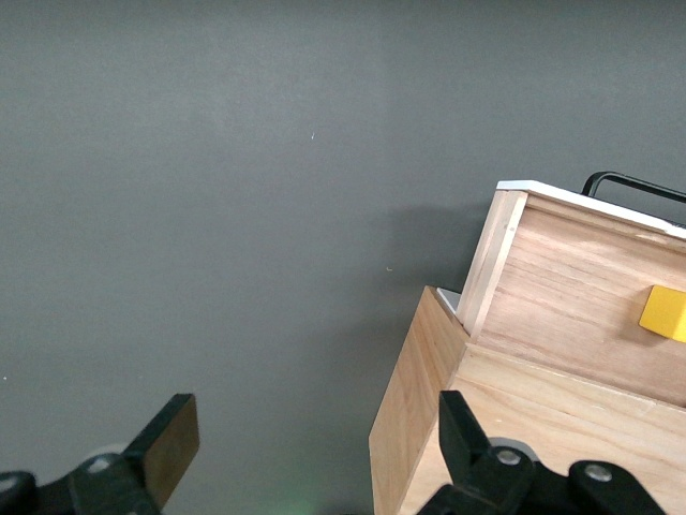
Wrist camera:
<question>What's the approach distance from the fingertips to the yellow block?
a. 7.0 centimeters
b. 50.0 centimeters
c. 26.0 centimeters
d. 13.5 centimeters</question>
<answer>c</answer>
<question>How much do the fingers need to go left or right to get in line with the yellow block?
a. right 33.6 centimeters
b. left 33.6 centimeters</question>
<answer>a</answer>
